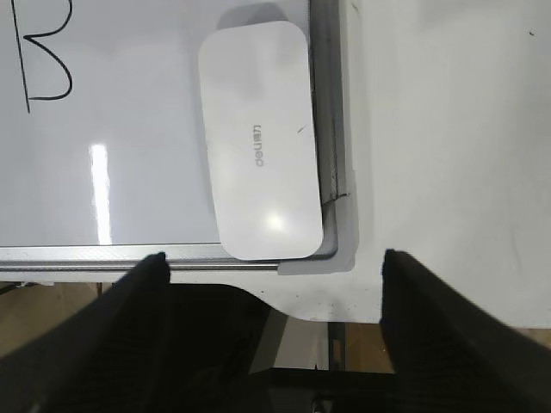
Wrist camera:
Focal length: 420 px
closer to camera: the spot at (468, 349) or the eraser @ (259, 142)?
the spot at (468, 349)
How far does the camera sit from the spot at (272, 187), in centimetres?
~24.5cm
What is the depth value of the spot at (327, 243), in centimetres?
~27.4cm
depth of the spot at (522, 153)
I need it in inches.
~10.3in
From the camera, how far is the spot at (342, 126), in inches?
~10.3in
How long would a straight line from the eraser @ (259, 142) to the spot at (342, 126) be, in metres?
~0.056m
